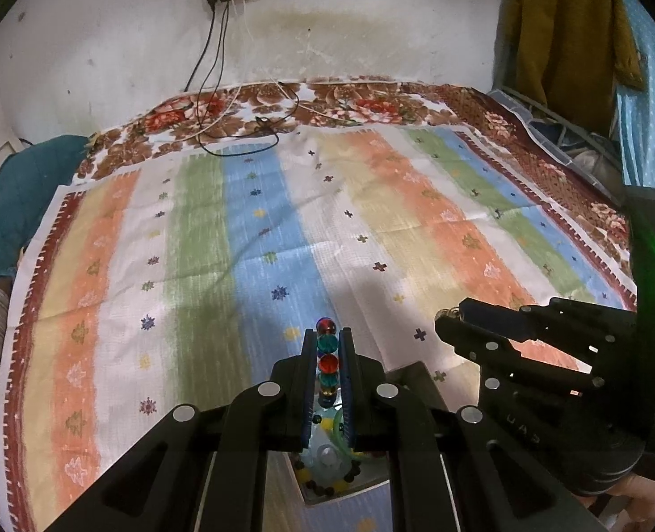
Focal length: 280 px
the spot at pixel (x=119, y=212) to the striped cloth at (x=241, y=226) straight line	29.4 cm
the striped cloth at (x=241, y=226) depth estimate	42.5 cm
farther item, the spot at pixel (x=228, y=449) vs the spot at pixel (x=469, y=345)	the spot at pixel (x=469, y=345)
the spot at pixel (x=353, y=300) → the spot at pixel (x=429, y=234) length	18.8 cm
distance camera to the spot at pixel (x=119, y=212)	44.0 cm
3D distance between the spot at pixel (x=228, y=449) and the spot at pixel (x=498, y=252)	50.0 cm
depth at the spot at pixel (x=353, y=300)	34.4 cm
